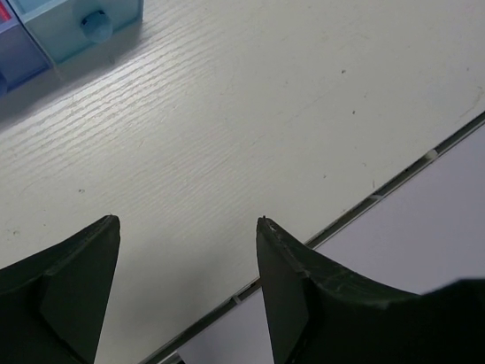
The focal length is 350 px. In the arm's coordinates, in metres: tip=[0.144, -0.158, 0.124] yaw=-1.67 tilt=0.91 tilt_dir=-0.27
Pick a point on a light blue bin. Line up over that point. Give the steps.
Light blue bin: pixel (77, 23)
Where the gripper would land: (160, 208)
Error right in the image ≈ -0.056 m
Error up in the image ≈ 0.115 m
Image right, in the arm's axes = (cos(yaw), sin(yaw)) = (cos(-1.67), sin(-1.67)) = (-0.099, -0.995)
Image up, in the arm's axes = (-sin(yaw), cos(yaw)) = (0.995, -0.099)
Move = error right × image right + error up × image up = -0.056 × (-0.099, -0.995) + 0.115 × (0.995, -0.099) = (0.120, 0.044) m
New position = tip + move = (0.144, -0.158) + (0.120, 0.044) = (0.264, -0.114) m
Distance to move = √(0.120² + 0.044²) = 0.128 m
Lined up before the move (within 0.02 m)? 0.128 ≥ 0.02, so no
